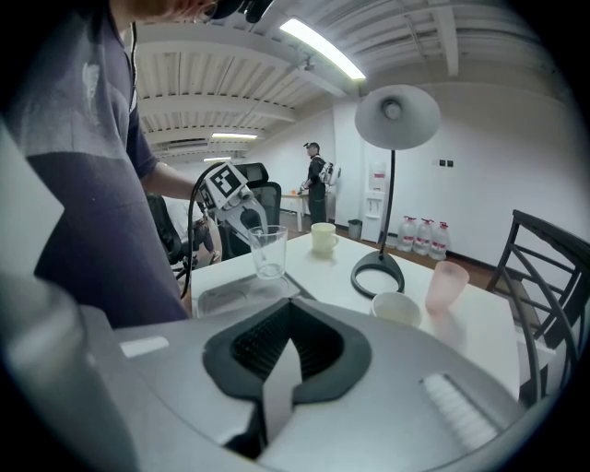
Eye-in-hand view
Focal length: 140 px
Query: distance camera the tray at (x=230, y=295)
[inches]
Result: 11.3 in
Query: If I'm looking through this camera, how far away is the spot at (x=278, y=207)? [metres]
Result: 1.019 m
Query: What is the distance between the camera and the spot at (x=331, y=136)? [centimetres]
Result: 253.2 cm
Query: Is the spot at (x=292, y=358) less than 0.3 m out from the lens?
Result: yes
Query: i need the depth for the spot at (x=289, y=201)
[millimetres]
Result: 3820 mm
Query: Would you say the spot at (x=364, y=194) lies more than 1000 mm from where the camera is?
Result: yes
